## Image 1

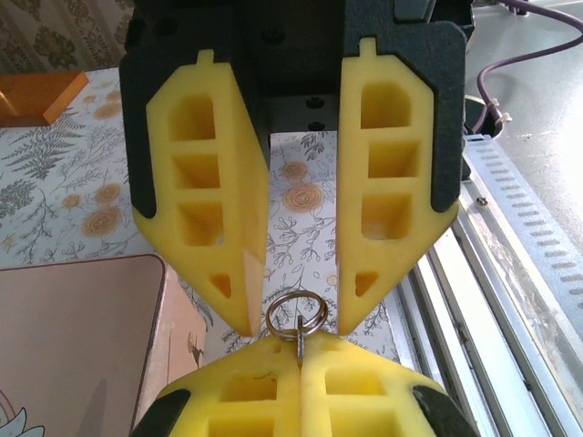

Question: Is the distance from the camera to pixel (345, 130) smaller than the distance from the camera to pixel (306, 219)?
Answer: yes

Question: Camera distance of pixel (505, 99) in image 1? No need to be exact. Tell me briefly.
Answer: Close to 0.42 m.

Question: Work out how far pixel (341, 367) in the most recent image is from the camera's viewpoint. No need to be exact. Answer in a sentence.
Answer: I'd say 0.07 m.

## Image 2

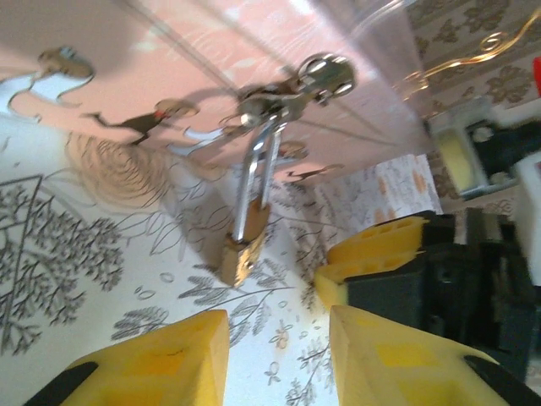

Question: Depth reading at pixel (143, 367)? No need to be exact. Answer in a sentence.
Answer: It's about 0.07 m away.

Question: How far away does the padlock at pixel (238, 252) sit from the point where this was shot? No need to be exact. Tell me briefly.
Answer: Maybe 0.12 m.

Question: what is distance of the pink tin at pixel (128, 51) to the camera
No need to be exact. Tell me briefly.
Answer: About 0.07 m.

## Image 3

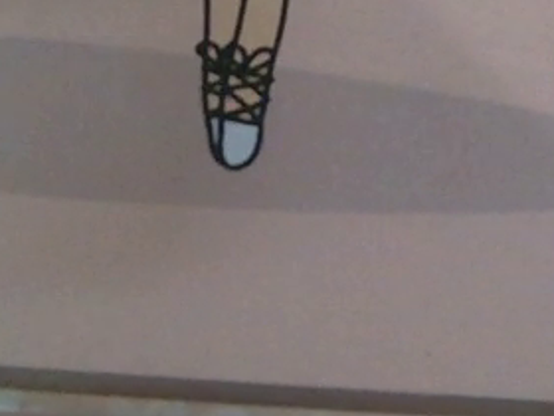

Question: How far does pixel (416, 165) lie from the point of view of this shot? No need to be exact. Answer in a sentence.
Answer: Pixel (416, 165) sits about 0.06 m away.

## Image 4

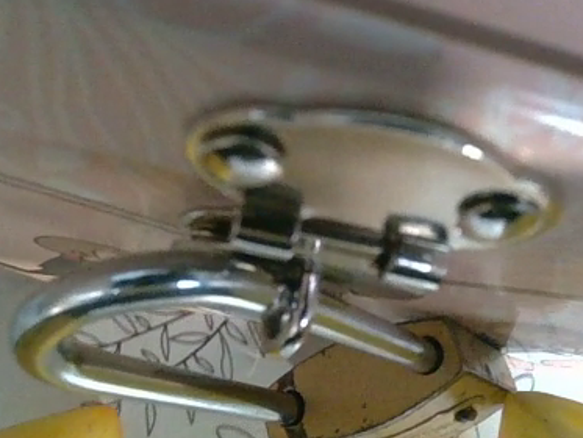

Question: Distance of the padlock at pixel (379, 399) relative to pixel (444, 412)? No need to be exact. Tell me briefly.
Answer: About 0.01 m.

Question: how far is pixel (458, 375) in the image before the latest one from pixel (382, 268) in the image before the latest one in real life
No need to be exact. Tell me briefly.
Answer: ~0.01 m

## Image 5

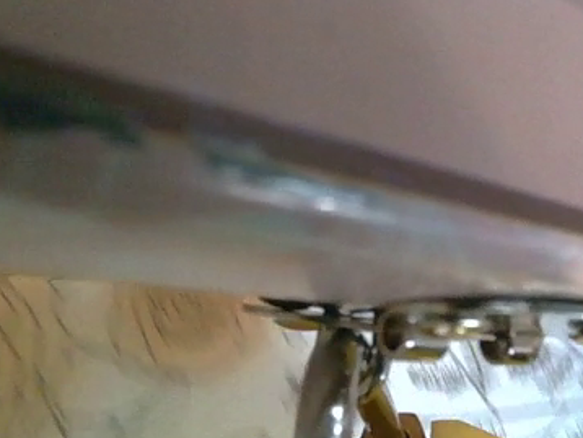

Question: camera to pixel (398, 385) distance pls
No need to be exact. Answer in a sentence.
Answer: Pixel (398, 385) sits about 0.13 m away.

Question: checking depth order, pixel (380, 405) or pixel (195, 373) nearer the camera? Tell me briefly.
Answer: Should be pixel (380, 405).

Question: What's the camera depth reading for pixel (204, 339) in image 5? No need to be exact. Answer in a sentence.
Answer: Its depth is about 0.11 m.

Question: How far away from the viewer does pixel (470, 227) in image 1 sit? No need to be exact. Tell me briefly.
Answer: Close to 0.31 m.

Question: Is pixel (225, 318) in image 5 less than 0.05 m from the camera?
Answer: no

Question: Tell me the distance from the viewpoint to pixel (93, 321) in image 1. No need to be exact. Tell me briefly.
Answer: Roughly 0.19 m.

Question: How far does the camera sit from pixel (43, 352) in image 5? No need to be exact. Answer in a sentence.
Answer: Pixel (43, 352) in image 5 sits about 0.10 m away.

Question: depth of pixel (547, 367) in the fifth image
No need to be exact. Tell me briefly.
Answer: Maybe 0.16 m.

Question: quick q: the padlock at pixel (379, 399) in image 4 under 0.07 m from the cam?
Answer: no

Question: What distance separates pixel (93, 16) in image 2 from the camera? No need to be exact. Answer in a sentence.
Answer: It's about 0.06 m away.

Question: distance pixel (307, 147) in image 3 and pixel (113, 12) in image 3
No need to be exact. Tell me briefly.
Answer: Close to 0.02 m.

